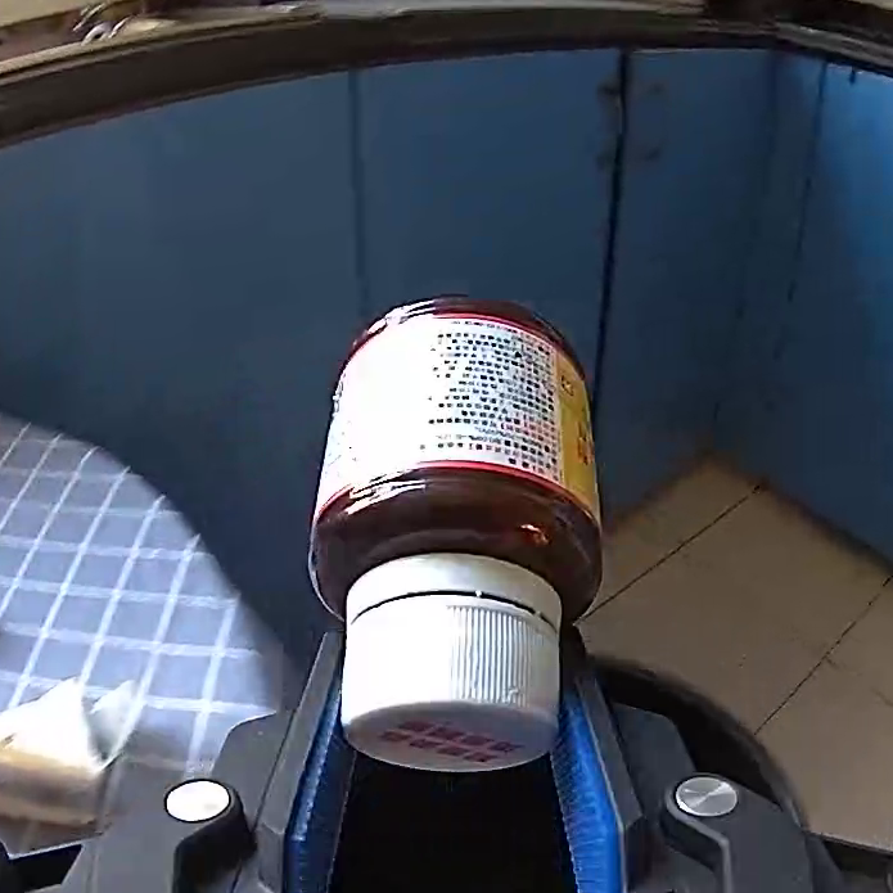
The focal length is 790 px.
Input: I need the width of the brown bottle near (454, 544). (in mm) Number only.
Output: 40
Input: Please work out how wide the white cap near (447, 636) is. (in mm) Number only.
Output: 28
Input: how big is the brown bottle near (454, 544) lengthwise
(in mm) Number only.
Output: 70
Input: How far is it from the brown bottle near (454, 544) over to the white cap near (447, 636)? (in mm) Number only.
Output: 14
